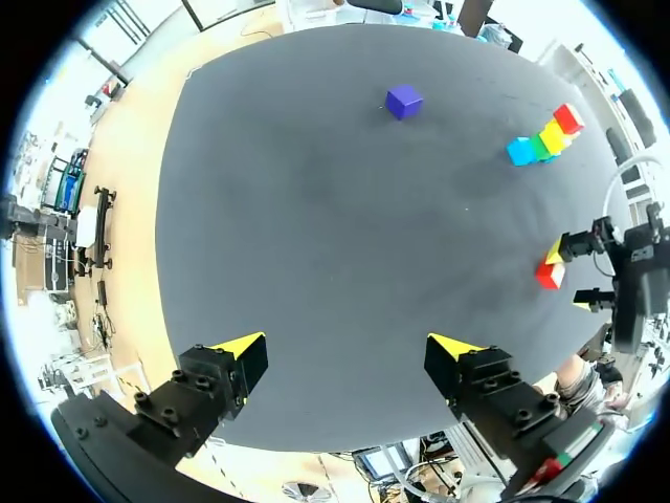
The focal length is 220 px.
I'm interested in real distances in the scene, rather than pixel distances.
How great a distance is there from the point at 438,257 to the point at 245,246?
0.203 meters

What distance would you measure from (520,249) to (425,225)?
0.449 feet

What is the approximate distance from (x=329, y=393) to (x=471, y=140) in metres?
0.348

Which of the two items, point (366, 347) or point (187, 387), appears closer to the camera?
point (187, 387)

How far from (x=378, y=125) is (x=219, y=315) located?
0.947 ft

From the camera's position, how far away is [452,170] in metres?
0.219

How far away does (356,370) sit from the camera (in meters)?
0.208

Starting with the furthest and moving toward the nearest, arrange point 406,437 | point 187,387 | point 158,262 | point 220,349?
1. point 158,262
2. point 406,437
3. point 220,349
4. point 187,387

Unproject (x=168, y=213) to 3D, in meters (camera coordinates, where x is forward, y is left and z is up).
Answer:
(0.228, 0.245, 0.060)

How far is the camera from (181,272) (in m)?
0.222

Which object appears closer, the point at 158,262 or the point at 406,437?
the point at 406,437

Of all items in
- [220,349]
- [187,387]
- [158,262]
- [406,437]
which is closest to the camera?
[187,387]

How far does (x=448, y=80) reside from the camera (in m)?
0.229

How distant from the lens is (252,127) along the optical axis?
23.1 centimetres

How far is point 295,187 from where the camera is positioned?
22.3 cm

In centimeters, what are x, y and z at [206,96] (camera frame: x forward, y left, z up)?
(24.0, 23.1, 26.6)

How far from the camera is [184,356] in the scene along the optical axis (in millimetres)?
62

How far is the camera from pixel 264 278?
0.715 ft

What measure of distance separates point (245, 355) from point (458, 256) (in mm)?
213

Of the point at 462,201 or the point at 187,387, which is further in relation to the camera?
the point at 462,201

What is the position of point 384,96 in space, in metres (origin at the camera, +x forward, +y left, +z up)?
(0.228, -0.051, 0.206)

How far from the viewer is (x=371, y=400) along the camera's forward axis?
205mm

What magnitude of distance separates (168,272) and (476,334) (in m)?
0.389
